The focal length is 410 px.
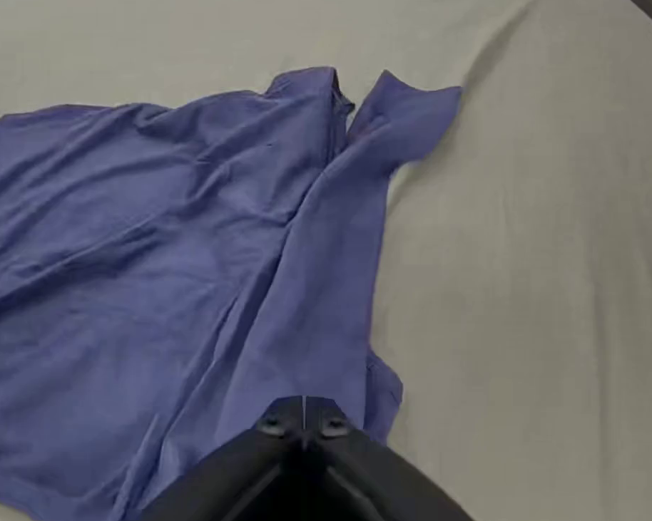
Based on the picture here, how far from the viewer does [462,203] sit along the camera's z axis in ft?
0.973

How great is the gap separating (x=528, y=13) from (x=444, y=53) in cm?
23.7

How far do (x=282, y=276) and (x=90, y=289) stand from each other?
14.2 cm

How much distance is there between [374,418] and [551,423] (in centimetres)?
10.8

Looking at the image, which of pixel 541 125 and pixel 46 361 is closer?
pixel 46 361

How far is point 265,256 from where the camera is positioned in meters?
0.259

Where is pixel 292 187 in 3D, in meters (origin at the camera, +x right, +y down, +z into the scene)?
(-0.024, -0.053, 0.291)

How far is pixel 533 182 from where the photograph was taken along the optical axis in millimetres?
307

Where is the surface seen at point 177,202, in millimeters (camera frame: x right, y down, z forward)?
(-111, -43, 288)

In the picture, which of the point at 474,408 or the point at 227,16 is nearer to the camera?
the point at 474,408

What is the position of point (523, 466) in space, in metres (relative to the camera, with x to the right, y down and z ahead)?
(0.113, 0.119, 0.198)

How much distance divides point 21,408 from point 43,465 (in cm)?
4.3

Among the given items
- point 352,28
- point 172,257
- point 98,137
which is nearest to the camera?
point 172,257

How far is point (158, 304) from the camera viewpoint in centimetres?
24.9

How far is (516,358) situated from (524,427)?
0.044 meters

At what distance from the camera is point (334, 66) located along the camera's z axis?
0.403 m

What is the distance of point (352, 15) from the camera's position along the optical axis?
1.560 ft

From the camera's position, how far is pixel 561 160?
322 millimetres

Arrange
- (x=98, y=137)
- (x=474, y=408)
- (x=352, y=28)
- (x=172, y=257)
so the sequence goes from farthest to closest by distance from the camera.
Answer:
(x=352, y=28), (x=98, y=137), (x=172, y=257), (x=474, y=408)

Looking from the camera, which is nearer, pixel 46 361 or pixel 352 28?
pixel 46 361

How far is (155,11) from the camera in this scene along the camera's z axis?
1.728 ft

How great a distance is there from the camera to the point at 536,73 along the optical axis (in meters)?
0.400

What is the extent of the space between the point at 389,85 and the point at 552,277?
0.240 m
